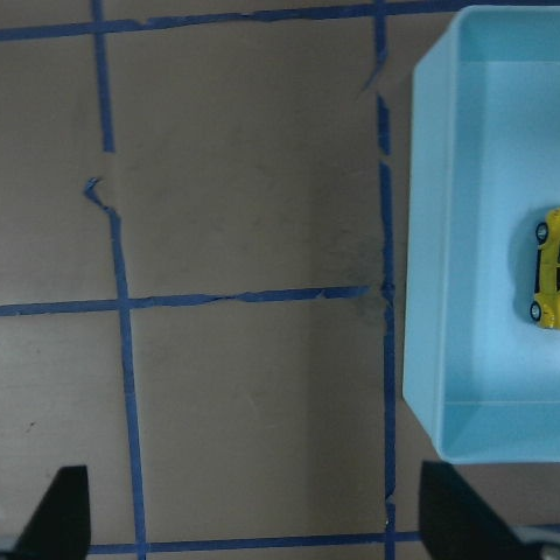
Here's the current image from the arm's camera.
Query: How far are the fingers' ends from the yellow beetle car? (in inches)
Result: Approx. 15.9 in
